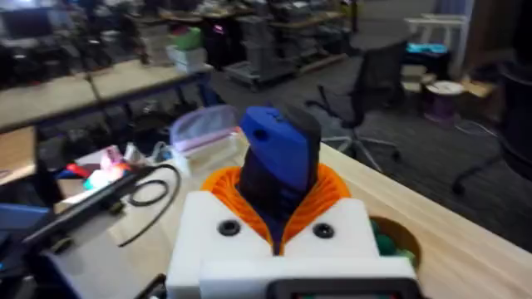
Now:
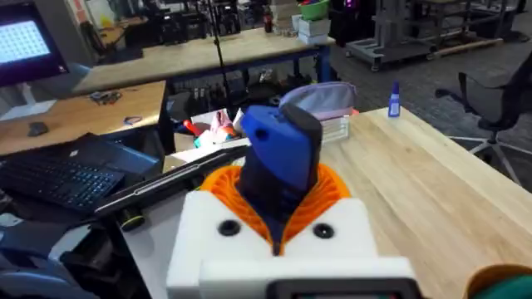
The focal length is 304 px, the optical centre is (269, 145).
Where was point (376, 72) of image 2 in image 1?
[255, 92]
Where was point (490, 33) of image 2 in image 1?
[337, 50]
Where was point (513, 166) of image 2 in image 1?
[372, 155]
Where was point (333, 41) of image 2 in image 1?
[211, 67]
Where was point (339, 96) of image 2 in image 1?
[224, 117]
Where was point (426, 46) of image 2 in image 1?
[292, 64]
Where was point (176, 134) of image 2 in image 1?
[61, 180]
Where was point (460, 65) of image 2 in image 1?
[320, 78]
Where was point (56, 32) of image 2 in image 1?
out of view
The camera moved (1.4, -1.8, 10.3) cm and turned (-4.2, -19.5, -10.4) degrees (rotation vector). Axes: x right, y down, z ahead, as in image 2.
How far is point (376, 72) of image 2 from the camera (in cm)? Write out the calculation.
Same point in image 1: (255, 92)
Lens distortion: small
With the camera's turn undone = (255, 92) rotated by (4.2, 19.5, 10.4) degrees = (374, 73)
Disparity in x = 374 - 376 = -2 px, too small to triangulate
Depth by eye: about 368.6 cm
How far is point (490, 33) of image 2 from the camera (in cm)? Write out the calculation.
Same point in image 1: (337, 50)
Lens distortion: small
With the camera's turn undone = (337, 50) rotated by (4.2, 19.5, 10.4) degrees = (486, 34)
Disparity in x = 486 - 490 = -4 px, too small to triangulate
Depth by eye: about 418.8 cm
